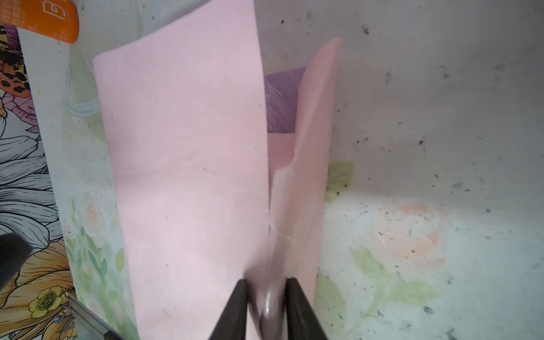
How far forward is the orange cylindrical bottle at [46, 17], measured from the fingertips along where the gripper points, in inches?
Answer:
9.7
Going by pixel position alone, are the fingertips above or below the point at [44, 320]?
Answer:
above
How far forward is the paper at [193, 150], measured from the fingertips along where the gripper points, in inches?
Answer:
1.0
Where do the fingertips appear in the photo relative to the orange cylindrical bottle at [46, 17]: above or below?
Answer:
below
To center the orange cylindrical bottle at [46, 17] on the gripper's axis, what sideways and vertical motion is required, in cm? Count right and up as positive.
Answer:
-27.6, 15.3
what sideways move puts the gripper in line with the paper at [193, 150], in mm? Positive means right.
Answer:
-34
